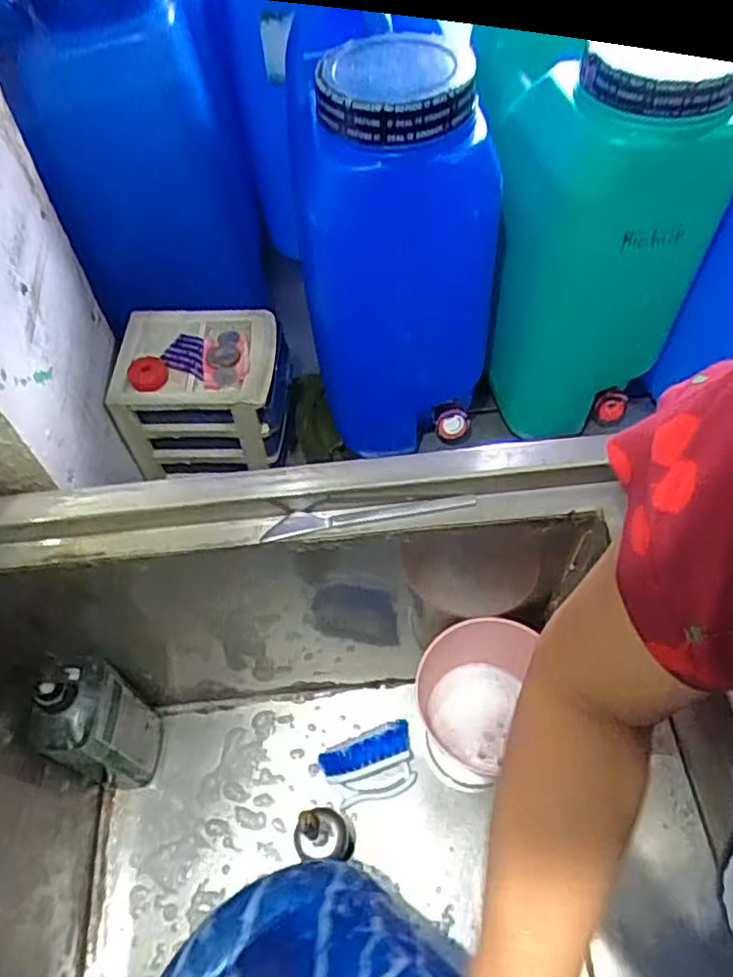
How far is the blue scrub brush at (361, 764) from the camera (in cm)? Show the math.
Edge pixels: (319, 769), (409, 729)
Physical span across the view ≈ 11.3 cm
Span in pixels = √((409 − 319)² + (769 − 729)²) = 98 px
Focal length ≈ 670 px
Distance from the camera = focal length × physical span / span in pixels = 670 × 11.3 / 98 = 77.3 cm
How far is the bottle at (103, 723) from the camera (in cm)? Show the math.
Edge pixels: (27, 725), (162, 725)
Physical span across the view ≈ 14.0 cm
Span in pixels = 162 − 27 = 135 px
Distance from the camera = focal length × physical span / span in pixels = 670 × 14.0 / 135 = 69.5 cm
